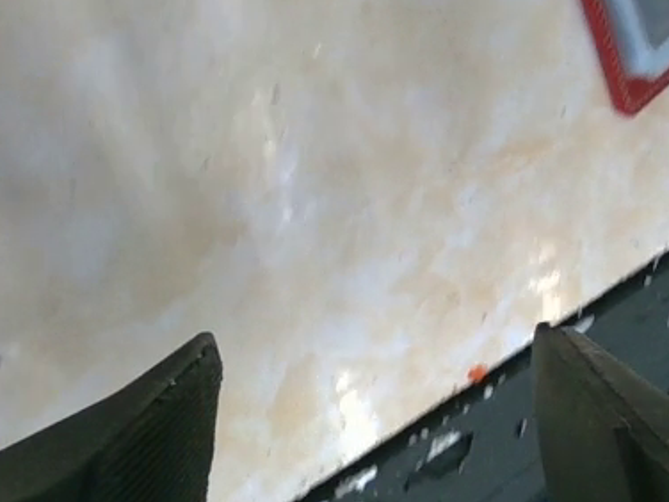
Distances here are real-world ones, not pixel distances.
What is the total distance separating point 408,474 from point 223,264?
0.096 m

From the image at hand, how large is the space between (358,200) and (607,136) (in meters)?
0.094

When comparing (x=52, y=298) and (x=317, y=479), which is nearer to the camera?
(x=52, y=298)

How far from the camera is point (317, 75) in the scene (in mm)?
182

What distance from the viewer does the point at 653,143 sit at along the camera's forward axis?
25.4 cm

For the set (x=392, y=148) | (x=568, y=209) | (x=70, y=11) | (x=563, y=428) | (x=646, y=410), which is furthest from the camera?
(x=568, y=209)

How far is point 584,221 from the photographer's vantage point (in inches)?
9.67

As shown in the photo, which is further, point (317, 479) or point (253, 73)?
point (317, 479)

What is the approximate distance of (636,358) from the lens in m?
0.279

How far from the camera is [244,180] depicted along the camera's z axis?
181mm

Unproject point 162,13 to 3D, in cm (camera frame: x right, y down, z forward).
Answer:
(-3.5, -4.9, 16.1)

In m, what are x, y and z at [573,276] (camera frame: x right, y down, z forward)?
(0.080, 0.009, 0.251)

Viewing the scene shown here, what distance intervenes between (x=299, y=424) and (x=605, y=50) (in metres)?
0.142

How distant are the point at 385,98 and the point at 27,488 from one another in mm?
139

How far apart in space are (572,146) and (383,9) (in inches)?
3.22

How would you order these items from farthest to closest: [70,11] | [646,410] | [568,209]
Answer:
[568,209], [70,11], [646,410]

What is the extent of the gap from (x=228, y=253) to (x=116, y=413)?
0.084m

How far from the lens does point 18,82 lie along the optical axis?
0.495 feet

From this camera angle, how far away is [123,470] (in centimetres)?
9.1

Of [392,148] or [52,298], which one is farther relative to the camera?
[392,148]

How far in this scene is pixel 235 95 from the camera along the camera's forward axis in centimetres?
17.3

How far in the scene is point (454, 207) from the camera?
0.707 ft

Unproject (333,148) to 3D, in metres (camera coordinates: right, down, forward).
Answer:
(0.000, -0.025, 0.190)
